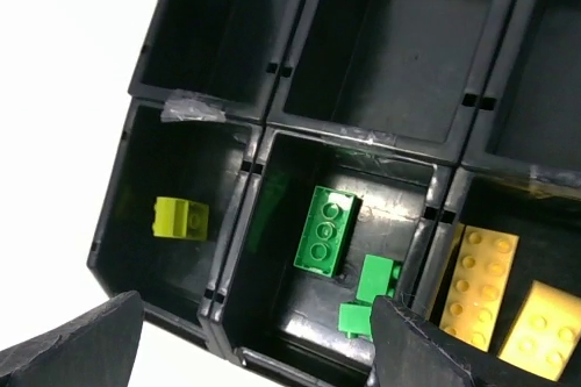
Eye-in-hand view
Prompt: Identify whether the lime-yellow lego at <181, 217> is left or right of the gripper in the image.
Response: Left

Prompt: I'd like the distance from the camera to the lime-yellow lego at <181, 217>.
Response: 37.1 centimeters

